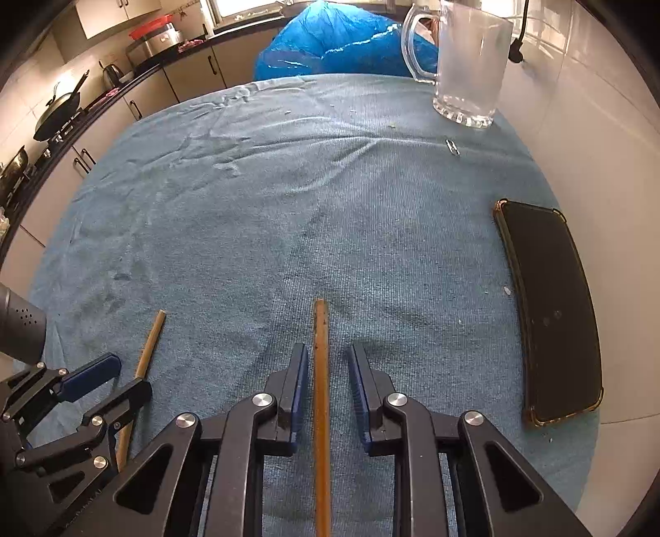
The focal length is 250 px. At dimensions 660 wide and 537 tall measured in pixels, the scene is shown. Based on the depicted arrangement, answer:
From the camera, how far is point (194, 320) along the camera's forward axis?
14.5cm

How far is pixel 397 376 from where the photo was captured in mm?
122

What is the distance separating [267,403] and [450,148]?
0.804 ft

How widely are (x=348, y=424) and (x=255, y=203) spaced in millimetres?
161

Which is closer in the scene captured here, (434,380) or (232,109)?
(434,380)

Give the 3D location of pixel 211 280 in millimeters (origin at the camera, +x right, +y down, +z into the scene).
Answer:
(-75, -3, 155)

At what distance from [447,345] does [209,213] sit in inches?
7.55

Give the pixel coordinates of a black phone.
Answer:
(553, 305)

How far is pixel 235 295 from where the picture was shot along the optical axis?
14.9 cm

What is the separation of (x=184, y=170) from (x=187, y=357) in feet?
0.638

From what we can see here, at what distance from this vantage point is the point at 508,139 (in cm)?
20.0

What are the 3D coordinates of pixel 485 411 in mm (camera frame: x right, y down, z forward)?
(87, 69, 105)

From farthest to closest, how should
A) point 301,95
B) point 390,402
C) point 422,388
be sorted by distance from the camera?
1. point 301,95
2. point 422,388
3. point 390,402

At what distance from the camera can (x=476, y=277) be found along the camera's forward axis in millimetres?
138

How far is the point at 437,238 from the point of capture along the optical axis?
15.2 centimetres

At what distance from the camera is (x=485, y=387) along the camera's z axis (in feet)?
0.364

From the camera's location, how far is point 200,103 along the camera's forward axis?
1.007 ft

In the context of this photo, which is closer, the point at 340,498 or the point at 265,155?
the point at 340,498

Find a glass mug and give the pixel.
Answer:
(470,62)
